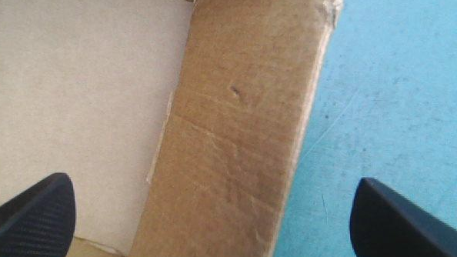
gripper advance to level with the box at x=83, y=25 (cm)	15
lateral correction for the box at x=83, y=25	left
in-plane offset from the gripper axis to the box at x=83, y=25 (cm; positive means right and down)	-9, -3
